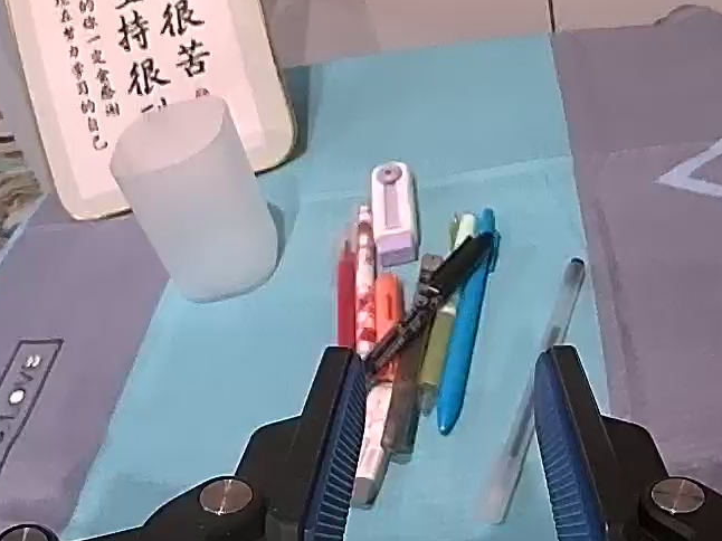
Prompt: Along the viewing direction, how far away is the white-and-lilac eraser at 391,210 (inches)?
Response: 15.6 in.

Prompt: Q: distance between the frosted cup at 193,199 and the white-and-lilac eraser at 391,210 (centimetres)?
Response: Roughly 11.4 cm.

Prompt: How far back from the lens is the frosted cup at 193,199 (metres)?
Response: Depth: 0.339 m.

